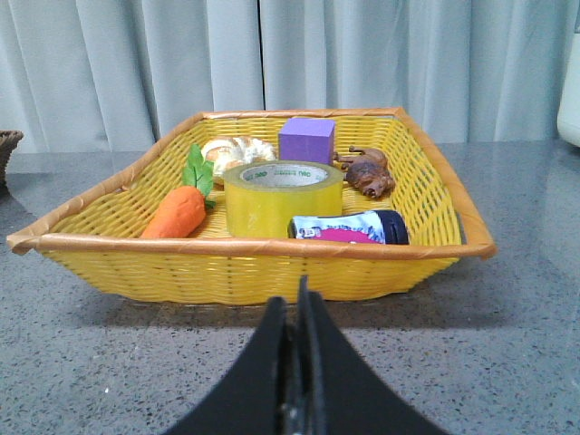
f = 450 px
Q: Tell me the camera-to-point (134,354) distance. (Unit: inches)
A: 10.7
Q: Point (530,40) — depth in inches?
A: 26.6
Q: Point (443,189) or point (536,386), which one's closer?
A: point (536,386)
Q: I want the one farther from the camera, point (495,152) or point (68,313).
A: point (495,152)
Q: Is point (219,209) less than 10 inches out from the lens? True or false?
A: False
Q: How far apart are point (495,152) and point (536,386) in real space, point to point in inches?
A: 20.0
